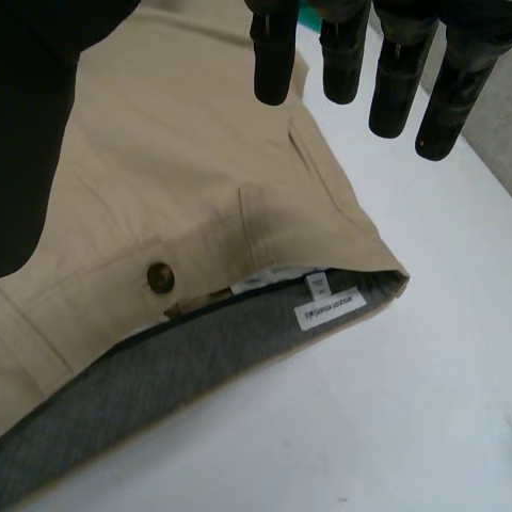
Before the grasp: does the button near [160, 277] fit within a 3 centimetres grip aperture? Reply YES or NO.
YES
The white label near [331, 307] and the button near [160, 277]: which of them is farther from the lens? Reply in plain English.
Comparing the button near [160, 277] and the white label near [331, 307], the more distant object is the white label.
